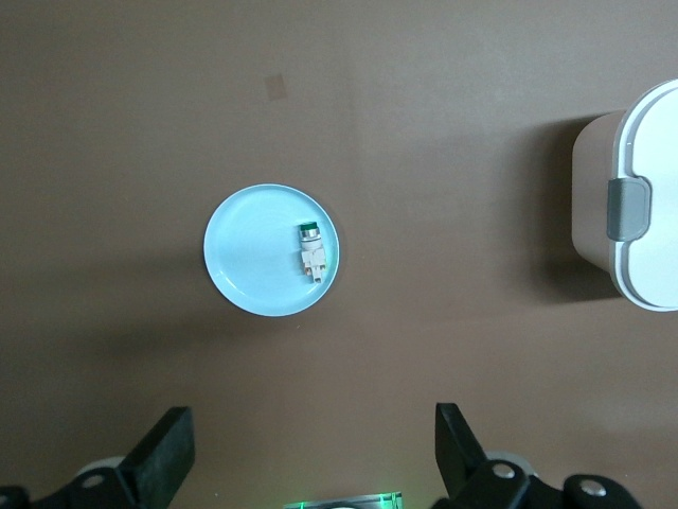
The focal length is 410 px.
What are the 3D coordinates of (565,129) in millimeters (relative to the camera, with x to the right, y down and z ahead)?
(295, -170, 539)

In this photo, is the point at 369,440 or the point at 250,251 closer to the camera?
the point at 250,251

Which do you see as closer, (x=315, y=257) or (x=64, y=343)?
(x=315, y=257)

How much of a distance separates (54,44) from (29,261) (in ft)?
0.962

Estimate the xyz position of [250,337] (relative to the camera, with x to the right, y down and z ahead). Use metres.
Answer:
(-0.136, 0.116, 0.606)

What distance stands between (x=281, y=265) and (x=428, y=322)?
22.9cm

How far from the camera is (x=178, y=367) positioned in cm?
61.6

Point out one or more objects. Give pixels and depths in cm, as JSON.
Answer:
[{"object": "blue plate", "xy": [248, 264], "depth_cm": 57.6}, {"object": "small white-and-green component", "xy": [310, 250], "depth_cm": 54.1}]

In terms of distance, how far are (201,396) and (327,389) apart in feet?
0.636

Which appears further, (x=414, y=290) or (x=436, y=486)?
(x=436, y=486)

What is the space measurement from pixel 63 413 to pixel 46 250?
258mm

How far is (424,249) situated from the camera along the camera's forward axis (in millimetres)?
576

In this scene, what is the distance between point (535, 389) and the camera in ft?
2.057

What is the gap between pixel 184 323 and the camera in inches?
23.64

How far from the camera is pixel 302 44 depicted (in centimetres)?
51.4

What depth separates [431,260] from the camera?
0.580m

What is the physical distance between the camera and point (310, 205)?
552mm

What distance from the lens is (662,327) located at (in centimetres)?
60.4
